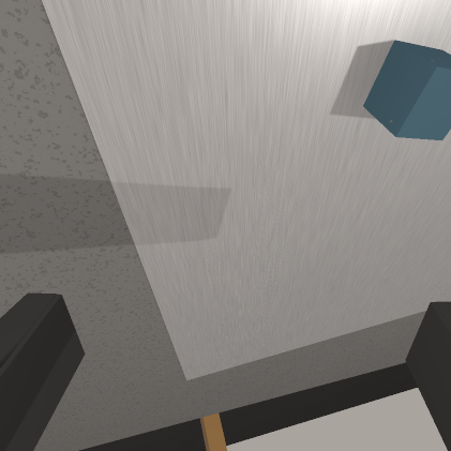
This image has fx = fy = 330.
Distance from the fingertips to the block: 8.4 centimeters.
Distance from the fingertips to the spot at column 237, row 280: 8.0 centimeters.
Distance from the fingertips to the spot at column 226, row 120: 6.5 centimeters.
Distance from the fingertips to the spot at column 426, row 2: 10.8 centimeters.
